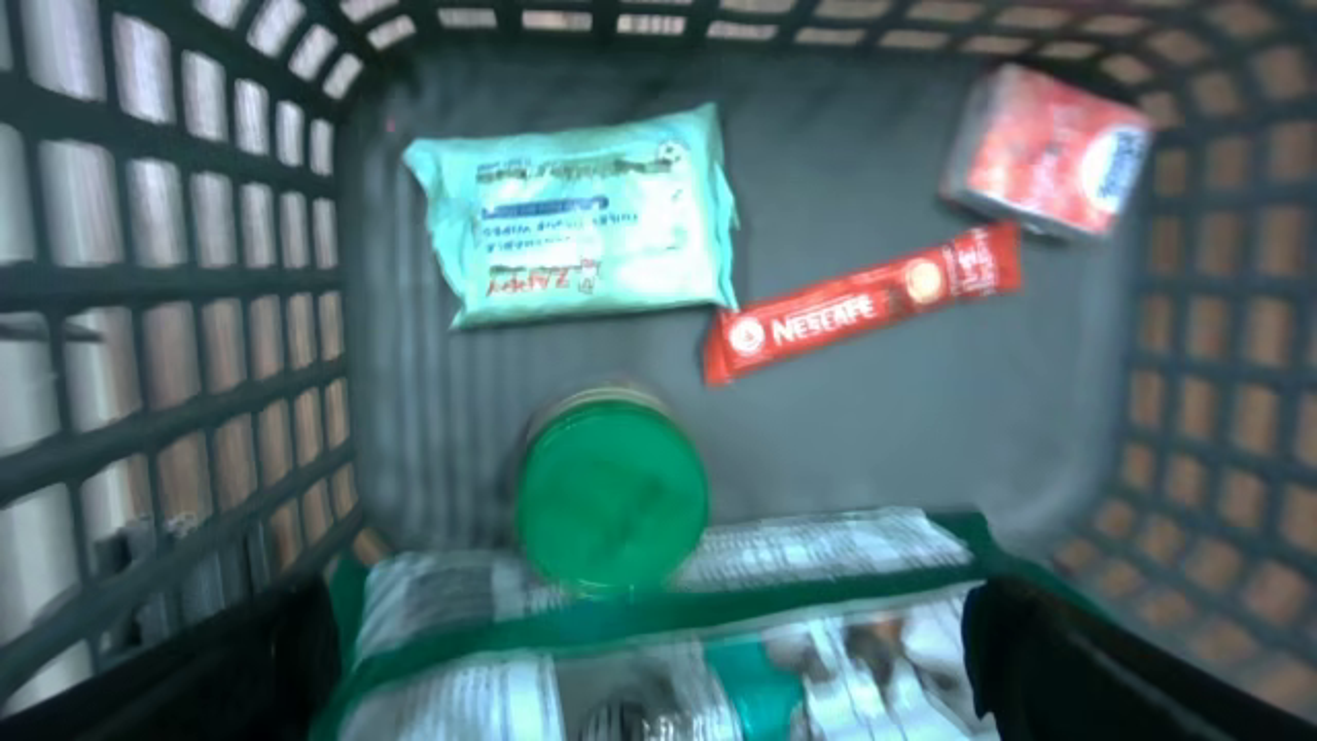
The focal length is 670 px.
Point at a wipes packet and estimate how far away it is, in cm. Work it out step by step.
Position in the image: (579, 217)
Opposite edges: (433, 242), (733, 204)
Size in pixels = √((733 − 433)² + (242 − 204)²) = 302 px
Real size ≈ 12.1 cm
Distance from the camera = focal length × real size ÷ size in pixels = 670 × 12.1 ÷ 302 = 26.8 cm
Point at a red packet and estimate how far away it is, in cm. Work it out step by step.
Position in the image: (968, 268)
Opposite edges: (704, 353), (1017, 252)
Size in pixels = √((1017 − 704)² + (353 − 252)²) = 329 px
Real size ≈ 15.1 cm
Distance from the camera = focal length × real size ÷ size in pixels = 670 × 15.1 ÷ 329 = 30.8 cm
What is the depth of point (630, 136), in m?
0.265
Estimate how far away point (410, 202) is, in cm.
27.6
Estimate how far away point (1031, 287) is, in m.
0.312
